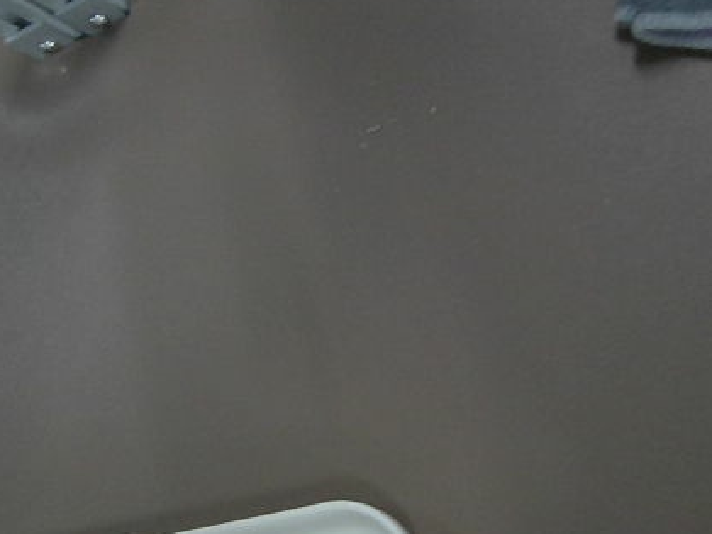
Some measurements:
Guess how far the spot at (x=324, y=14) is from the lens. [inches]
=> I'd estimate 14.3 inches.
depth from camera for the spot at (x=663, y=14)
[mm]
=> Estimated at 279 millimeters.
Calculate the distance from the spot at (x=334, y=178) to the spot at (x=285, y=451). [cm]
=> My estimate is 12.0 centimeters.
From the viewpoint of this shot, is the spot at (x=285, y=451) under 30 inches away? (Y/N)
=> Y
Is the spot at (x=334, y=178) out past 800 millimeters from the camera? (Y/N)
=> N
